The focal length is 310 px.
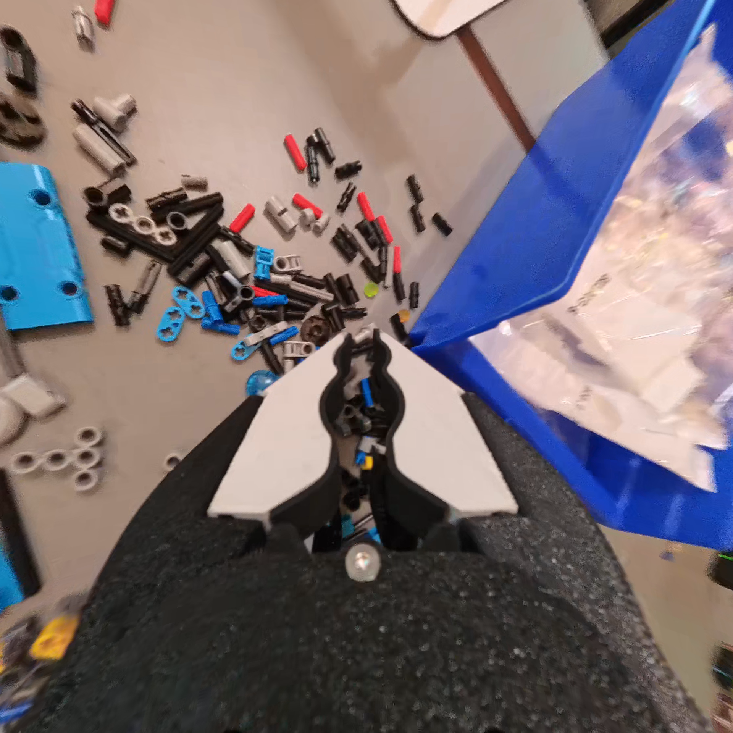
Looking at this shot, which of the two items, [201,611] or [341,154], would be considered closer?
[201,611]

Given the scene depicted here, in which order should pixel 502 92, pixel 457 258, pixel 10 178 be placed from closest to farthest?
pixel 10 178 < pixel 457 258 < pixel 502 92

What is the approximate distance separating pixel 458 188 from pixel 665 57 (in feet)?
0.352

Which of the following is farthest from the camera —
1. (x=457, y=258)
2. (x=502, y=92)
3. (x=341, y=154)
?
(x=502, y=92)

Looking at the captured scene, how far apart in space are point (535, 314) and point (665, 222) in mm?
83

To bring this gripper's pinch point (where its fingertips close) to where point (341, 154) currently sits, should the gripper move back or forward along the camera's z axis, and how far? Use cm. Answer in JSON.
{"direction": "forward", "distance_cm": 2.0}

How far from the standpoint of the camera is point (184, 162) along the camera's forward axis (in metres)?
0.137

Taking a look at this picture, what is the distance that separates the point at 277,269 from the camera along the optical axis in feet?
0.489

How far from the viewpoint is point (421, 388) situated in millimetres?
97

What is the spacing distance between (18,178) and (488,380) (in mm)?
202

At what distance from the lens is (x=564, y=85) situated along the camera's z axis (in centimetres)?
27.1

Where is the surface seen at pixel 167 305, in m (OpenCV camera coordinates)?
(-0.086, -0.026, 0.133)

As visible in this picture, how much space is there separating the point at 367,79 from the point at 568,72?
223 millimetres

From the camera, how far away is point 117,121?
0.398 feet

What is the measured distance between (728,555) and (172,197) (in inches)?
30.97

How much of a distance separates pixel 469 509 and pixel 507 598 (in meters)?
0.017

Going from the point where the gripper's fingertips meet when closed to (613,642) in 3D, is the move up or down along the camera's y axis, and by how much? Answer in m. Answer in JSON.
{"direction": "down", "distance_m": 0.056}

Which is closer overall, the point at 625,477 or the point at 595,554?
the point at 595,554

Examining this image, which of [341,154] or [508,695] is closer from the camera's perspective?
[508,695]

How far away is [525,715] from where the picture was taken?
0.122ft

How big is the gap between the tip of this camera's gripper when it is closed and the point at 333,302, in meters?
0.031

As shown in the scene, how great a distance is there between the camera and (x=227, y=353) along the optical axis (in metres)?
0.145

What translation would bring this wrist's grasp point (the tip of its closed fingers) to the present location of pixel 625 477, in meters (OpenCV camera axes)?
(0.192, 0.097, 0.074)

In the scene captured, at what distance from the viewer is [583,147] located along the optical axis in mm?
159

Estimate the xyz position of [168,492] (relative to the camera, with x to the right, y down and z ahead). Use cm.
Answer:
(-4.3, 2.7, 6.7)

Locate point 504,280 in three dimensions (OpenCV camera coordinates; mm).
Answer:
(60, -38, 134)

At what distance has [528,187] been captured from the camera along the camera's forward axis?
190 millimetres
